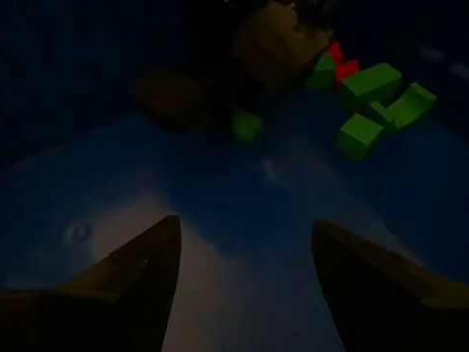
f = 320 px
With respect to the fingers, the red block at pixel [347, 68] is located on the right.
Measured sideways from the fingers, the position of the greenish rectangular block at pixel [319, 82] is 11.1 centimeters to the right.
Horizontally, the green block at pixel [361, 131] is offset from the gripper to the right.
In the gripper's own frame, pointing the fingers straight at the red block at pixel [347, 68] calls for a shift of 14.4 centimeters to the right and 4.5 centimeters up.
